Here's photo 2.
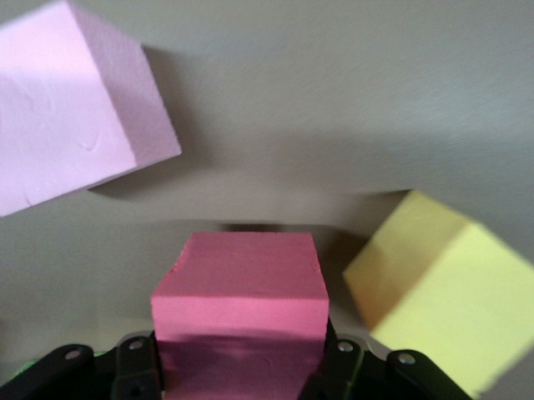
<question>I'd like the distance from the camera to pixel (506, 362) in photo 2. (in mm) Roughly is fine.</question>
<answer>140 mm</answer>
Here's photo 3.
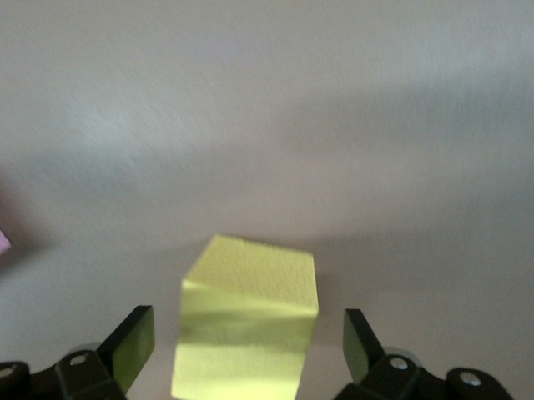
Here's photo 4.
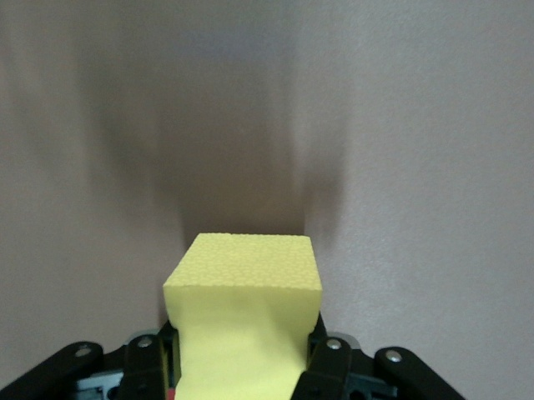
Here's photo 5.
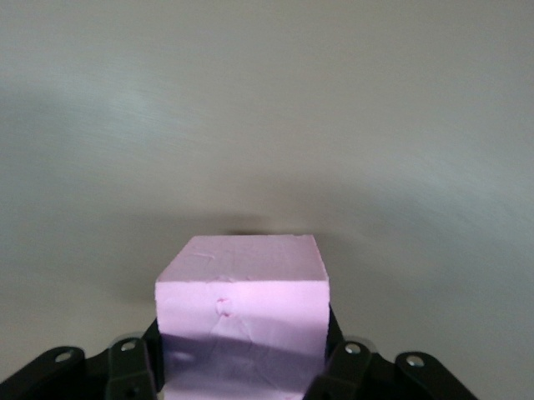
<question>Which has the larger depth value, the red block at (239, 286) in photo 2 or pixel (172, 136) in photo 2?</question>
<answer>pixel (172, 136) in photo 2</answer>
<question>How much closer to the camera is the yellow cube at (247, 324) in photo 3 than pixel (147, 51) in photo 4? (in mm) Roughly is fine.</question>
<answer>28 mm</answer>
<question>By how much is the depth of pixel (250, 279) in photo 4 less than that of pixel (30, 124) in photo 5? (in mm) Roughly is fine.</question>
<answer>81 mm</answer>
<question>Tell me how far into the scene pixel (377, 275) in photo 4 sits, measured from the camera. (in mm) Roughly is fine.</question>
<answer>184 mm</answer>
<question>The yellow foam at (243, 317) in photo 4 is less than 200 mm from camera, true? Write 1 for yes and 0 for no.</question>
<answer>1</answer>
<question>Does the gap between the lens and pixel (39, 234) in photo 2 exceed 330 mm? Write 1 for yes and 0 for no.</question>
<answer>0</answer>
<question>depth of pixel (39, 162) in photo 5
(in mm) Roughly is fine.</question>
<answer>205 mm</answer>
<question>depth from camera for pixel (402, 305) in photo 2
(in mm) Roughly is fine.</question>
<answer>136 mm</answer>
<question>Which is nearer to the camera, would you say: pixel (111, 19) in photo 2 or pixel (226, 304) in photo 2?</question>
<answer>pixel (226, 304) in photo 2</answer>
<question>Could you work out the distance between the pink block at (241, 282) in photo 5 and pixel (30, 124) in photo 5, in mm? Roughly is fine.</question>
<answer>182 mm</answer>
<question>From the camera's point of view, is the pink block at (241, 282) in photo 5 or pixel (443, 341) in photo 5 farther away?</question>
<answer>pixel (443, 341) in photo 5</answer>
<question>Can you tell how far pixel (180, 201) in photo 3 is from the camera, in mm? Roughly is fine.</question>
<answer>194 mm</answer>
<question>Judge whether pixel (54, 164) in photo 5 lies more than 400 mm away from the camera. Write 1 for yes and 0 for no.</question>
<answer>0</answer>
